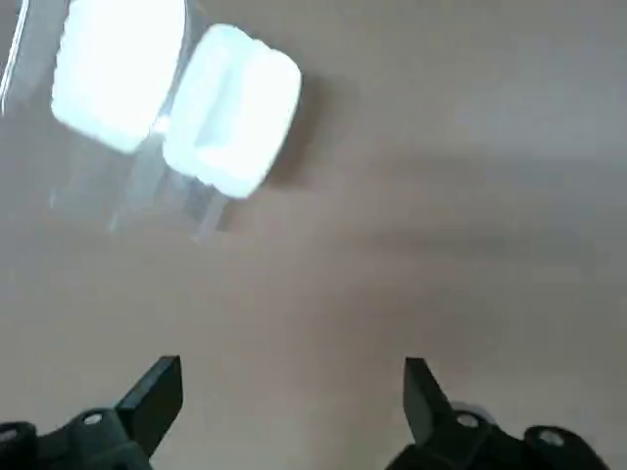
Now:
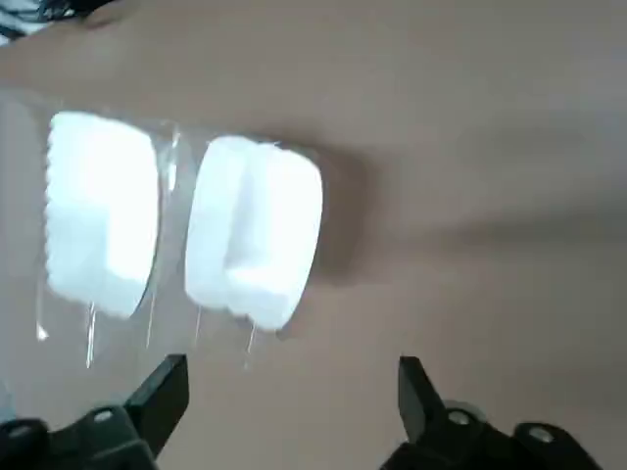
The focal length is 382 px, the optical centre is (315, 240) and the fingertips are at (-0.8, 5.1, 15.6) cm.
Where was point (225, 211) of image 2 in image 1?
[209, 93]
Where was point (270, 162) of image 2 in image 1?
[258, 58]
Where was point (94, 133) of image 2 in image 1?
out of view
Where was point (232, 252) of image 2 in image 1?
[204, 131]
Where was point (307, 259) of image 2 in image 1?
[271, 150]
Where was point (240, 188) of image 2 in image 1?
[225, 76]
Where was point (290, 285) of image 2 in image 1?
[251, 170]
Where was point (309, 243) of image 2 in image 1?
[276, 134]
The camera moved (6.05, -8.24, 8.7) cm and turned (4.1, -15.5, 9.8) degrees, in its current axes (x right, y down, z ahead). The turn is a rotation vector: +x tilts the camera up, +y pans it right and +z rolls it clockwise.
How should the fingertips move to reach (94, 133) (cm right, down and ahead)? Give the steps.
Match in image 1: out of view, so can't triangulate
Depth ≈ 26.2 cm
Right of the camera ≈ -15.3 cm
Down from the camera ≈ -7.4 cm
Offset = (right, down, depth) − fingertips = (-15.3, -7.4, 26.2) − (-0.8, 5.1, 15.6) = (-14.5, -12.5, 10.6) cm
Would the fingertips close on that exact spot? no
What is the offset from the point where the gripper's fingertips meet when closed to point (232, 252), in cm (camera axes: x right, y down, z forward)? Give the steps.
Match in image 1: (204, 131)
Lens distortion: small
Without the rotation = (204, 131) rotated by (-4.1, 15.5, -9.8) degrees = (297, 175)
Shift in y = 175 − 252 = -77 px
Pixels from centre = 175 − 240 = -65 px
Depth = (focal length × move down − pixels from centre × move ahead) / shift = (382 × (-8.24) − (-65) × 8.7) / (-77) = (-3147.68 − (-565.5)) / (-77) = -2582.18 / (-77) = 33.5 cm
Right of the camera = (x − centre x) × depth / focal length = (232 − 315) × 33.5 / 382 = -7.3 cm
Down from the camera = (y − centre y) × depth / focal length = (252 − 240) × 33.5 / 382 = 1.1 cm
Offset = (right, down, depth) − fingertips = (-7.3, 1.1, 33.5) − (-0.8, 5.1, 15.6) = (-6.5, -4.0, 17.9) cm
Would the fingertips close on that exact spot? no
